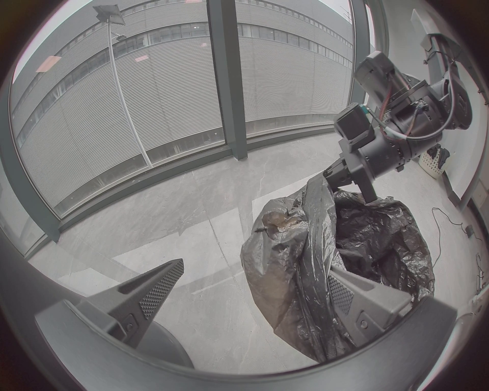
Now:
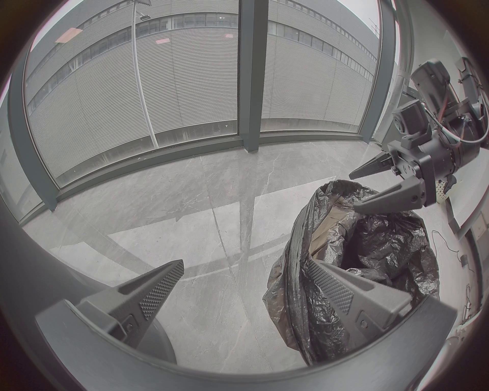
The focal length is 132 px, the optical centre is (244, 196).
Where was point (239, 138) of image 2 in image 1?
[227, 148]
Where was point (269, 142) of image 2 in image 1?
[257, 147]
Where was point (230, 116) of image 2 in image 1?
[217, 124]
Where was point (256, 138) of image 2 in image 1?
[243, 145]
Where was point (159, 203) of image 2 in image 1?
[158, 223]
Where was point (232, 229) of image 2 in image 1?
[231, 240]
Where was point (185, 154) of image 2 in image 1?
[177, 171]
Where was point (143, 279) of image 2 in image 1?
on the gripper
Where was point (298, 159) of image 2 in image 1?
[288, 160]
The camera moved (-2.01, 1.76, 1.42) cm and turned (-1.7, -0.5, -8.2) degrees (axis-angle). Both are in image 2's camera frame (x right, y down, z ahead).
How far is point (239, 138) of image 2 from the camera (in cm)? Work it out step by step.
Match in image 1: (227, 148)
Lens distortion: small
Without the rotation = (227, 148) rotated by (1.7, 0.5, 8.2) degrees = (235, 142)
Parallax in x = 235 - 239 = -4 px, too small to triangulate
Estimated depth ~ 75.8 cm
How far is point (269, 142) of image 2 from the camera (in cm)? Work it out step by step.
Match in image 1: (257, 147)
Lens distortion: small
Without the rotation = (257, 147) rotated by (1.7, 0.5, 8.2) degrees = (266, 145)
Parallax in x = 266 - 269 = -3 px, too small to triangulate
Estimated depth ~ 81.9 cm
